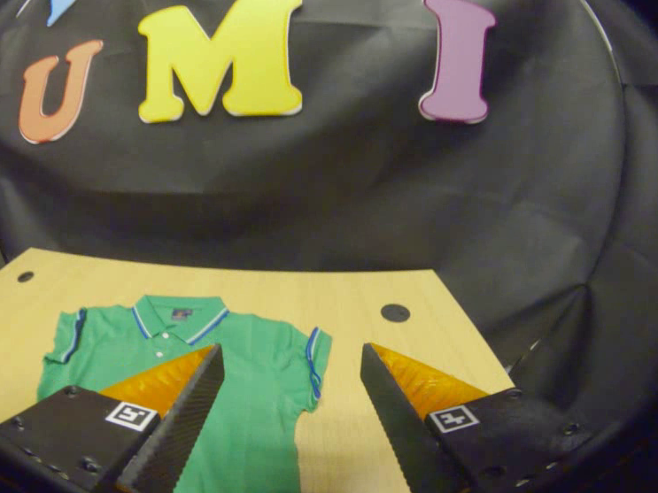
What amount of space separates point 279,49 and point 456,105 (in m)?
0.345

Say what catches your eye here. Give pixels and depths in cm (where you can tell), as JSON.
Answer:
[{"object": "green shirt", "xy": [224, 396]}, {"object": "wooden table", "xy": [347, 293], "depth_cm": 54.0}]

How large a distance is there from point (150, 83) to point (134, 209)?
316 mm

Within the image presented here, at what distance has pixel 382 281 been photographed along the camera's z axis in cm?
58.3

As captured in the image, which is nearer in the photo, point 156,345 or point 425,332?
point 156,345

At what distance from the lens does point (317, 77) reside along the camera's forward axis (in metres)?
0.409

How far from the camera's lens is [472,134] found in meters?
0.468

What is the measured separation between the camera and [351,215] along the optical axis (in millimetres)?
565

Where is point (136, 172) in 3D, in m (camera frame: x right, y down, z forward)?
(-0.397, -0.171, 0.474)

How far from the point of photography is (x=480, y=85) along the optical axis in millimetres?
406

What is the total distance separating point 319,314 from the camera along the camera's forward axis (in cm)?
47.5

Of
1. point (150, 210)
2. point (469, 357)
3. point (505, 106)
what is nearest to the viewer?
point (469, 357)

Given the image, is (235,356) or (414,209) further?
(414,209)

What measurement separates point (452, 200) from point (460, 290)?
241mm

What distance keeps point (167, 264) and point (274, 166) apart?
37.7 centimetres

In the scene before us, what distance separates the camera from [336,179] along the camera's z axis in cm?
52.1

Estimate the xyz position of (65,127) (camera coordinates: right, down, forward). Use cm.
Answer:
(-59.7, -30.1, 37.8)

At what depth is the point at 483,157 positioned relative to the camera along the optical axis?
1.618 feet
